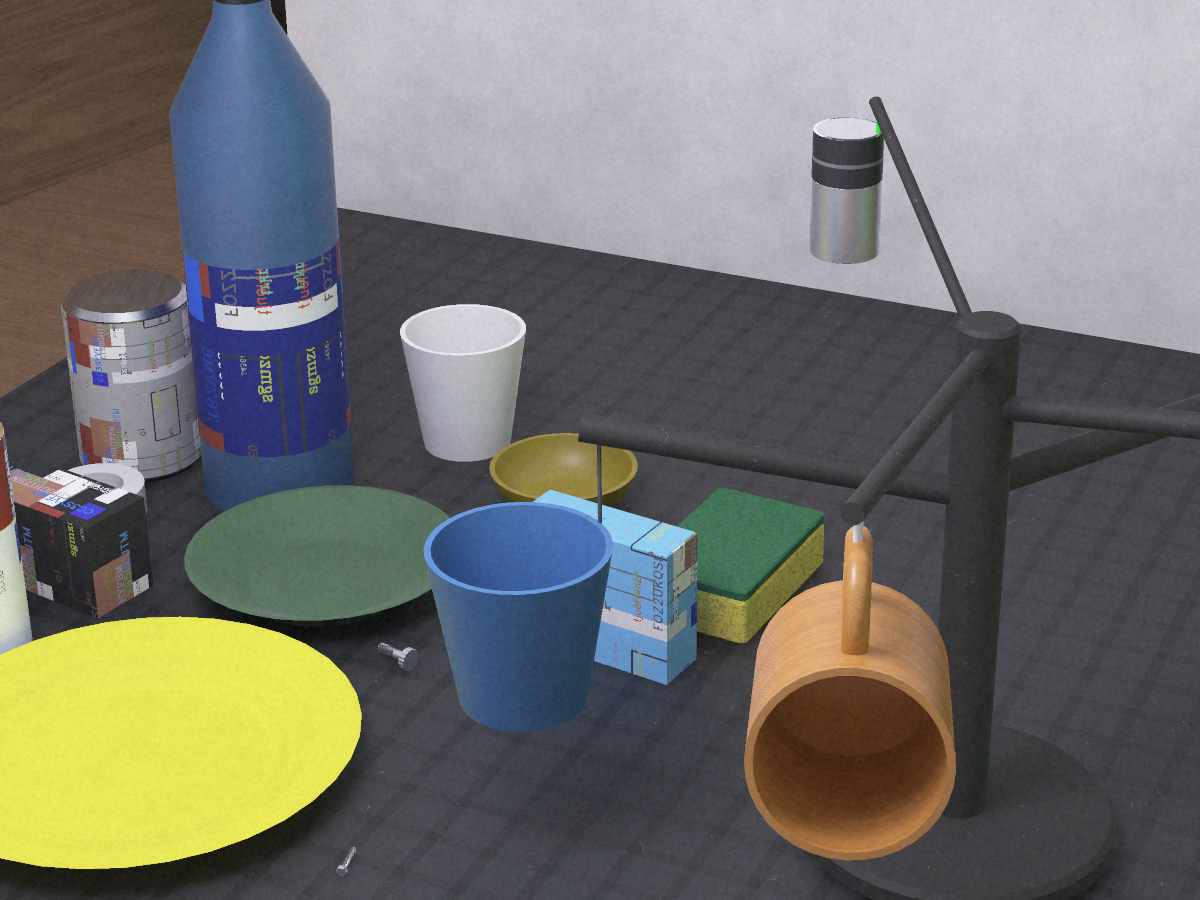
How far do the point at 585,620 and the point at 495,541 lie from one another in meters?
0.070

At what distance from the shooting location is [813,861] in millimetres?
1092

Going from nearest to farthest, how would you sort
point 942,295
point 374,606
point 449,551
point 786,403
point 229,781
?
1. point 449,551
2. point 229,781
3. point 374,606
4. point 786,403
5. point 942,295

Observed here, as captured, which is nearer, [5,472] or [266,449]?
[5,472]

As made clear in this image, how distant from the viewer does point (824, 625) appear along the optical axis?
88.0cm

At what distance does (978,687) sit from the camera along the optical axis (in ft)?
3.496

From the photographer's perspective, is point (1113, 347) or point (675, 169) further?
point (675, 169)

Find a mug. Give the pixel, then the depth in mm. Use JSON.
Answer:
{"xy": [851, 731], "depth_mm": 935}

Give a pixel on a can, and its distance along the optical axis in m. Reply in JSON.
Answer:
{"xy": [132, 372], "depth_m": 1.395}

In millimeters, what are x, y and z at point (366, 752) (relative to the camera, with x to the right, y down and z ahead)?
(-114, 147, 1175)

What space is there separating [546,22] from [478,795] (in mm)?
717

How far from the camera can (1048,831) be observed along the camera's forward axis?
1.087 metres

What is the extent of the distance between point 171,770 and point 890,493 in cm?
37.6

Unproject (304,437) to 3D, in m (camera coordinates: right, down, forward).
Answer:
(-0.168, -0.007, 1.372)

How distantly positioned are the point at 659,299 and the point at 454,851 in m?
0.645

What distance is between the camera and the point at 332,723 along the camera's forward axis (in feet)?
3.835

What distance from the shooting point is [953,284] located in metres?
1.033

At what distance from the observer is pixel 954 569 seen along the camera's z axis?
1.042m

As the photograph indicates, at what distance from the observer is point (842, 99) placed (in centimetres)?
161.5
